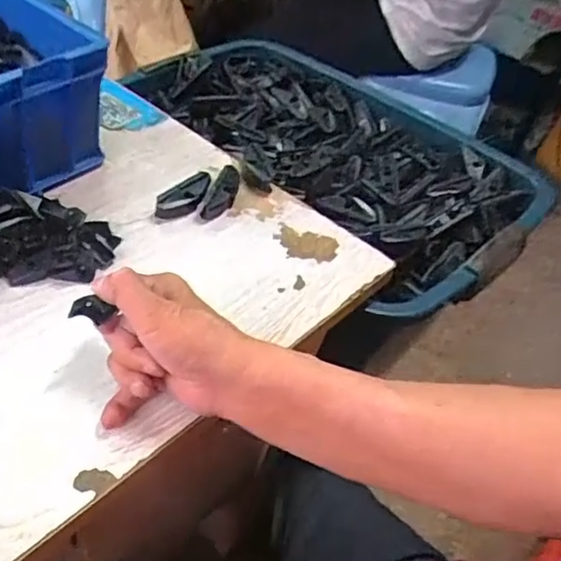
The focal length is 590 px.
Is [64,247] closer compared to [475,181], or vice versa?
[64,247]

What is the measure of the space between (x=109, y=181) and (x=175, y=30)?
3.656 ft

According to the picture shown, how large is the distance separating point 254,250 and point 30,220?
203 mm

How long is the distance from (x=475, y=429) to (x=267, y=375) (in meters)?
0.12

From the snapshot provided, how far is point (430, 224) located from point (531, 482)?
415 mm

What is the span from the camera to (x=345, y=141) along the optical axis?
853 millimetres

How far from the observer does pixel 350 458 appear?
1.231ft

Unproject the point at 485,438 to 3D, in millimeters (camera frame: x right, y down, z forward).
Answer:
(114, 92, 362)

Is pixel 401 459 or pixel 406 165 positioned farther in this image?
pixel 406 165

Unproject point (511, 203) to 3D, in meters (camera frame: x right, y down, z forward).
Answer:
(0.270, -0.089, 0.794)

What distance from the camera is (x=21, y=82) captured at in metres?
0.47

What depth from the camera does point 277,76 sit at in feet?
3.03

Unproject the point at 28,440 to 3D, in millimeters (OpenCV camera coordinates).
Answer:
(-176, 111, 377)

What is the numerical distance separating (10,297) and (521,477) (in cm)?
38.3

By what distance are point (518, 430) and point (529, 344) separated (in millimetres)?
1481

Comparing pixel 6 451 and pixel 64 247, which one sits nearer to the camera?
pixel 6 451

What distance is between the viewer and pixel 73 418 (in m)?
0.40

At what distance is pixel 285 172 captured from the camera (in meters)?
0.75

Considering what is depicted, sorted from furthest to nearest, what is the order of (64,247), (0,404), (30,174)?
(30,174) → (64,247) → (0,404)

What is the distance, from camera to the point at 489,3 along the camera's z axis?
55.39 inches

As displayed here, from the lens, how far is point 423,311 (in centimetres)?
60.9

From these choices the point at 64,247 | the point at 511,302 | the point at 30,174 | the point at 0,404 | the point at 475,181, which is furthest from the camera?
the point at 511,302

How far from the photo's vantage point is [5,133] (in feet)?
1.61
